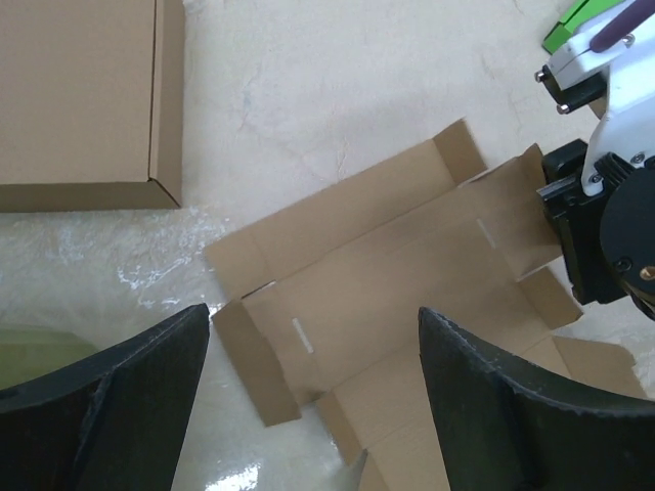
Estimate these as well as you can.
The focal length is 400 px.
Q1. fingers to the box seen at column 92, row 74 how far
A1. 0.235 meters

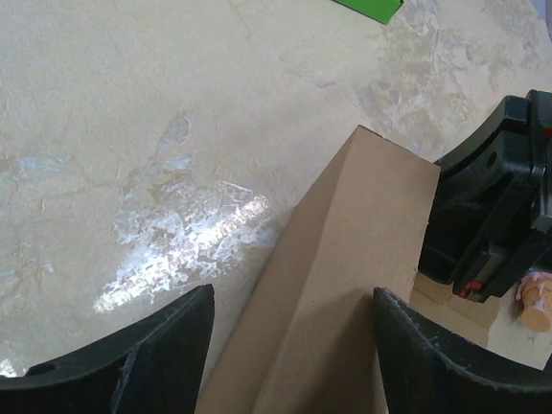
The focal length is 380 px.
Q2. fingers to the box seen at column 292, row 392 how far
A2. 0.037 meters

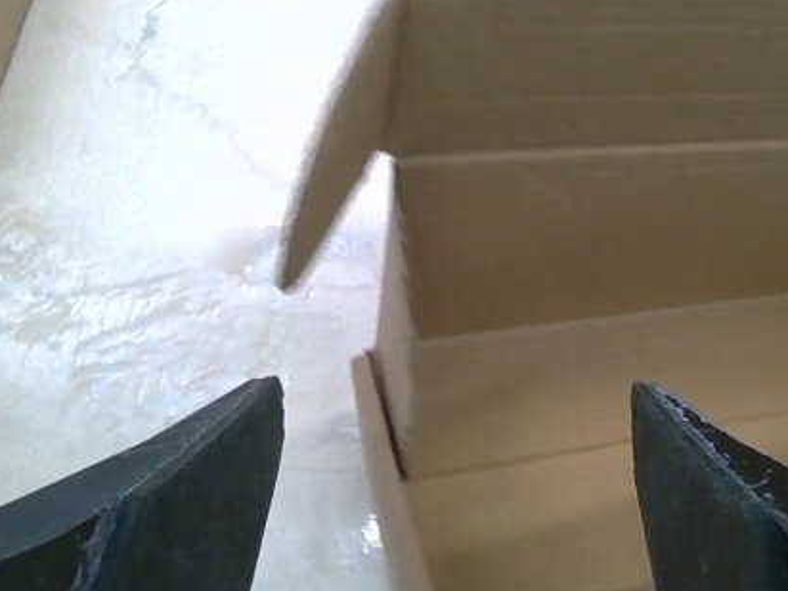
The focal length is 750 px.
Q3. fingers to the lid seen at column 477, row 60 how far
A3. 0.065 meters

